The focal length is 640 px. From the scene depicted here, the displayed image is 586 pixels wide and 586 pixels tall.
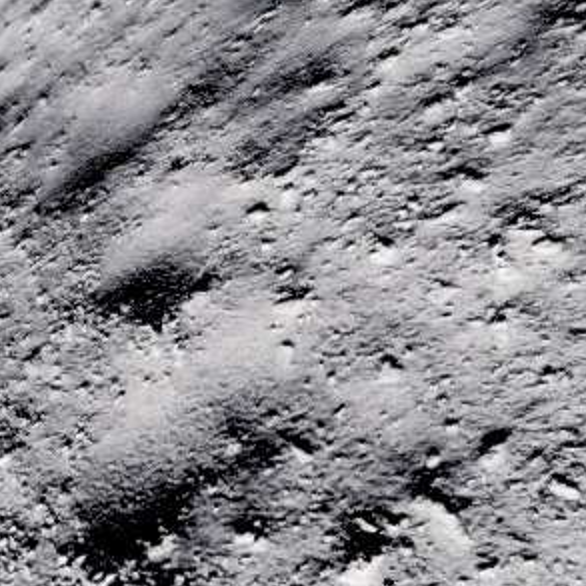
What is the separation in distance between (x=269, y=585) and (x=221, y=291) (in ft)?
3.83

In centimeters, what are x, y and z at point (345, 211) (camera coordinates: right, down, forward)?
(17, -30, 251)

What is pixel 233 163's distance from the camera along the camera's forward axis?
9.86ft

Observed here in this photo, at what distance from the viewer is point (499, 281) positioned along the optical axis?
2.06 meters

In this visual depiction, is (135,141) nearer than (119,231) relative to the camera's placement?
No

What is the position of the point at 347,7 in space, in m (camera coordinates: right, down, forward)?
(0.22, -1.33, 3.19)

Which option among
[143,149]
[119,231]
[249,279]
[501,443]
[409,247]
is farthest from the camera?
[143,149]

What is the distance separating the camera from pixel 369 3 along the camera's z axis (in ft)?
10.2

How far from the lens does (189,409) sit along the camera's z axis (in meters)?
2.36

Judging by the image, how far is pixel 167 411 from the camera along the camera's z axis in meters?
2.40

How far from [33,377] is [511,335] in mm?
2120

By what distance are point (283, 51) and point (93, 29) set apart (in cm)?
223

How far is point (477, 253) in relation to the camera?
2147 mm

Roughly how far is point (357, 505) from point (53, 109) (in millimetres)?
3647

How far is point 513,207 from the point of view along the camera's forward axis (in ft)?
7.14

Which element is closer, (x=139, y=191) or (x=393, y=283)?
(x=393, y=283)

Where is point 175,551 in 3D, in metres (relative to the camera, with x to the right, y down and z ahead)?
(-0.40, 0.87, 2.07)

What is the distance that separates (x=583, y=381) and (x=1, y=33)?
245 inches

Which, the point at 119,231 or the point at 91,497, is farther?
the point at 119,231

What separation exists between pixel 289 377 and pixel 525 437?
77cm

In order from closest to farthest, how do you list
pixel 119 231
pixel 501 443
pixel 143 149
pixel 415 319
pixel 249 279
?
pixel 501 443 < pixel 415 319 < pixel 249 279 < pixel 119 231 < pixel 143 149

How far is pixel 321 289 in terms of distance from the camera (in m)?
2.37

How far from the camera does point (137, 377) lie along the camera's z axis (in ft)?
8.46
